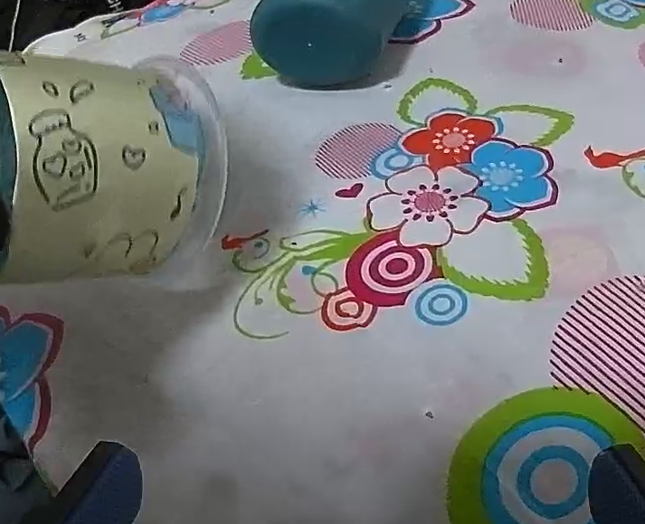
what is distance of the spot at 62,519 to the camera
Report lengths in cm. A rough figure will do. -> 8 cm.
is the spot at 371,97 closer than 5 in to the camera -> No.
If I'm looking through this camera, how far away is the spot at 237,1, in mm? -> 375 mm.
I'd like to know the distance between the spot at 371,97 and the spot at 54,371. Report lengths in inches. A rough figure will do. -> 7 in.
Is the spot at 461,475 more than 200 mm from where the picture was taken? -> No.
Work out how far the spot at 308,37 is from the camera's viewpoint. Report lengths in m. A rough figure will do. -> 0.24 m.
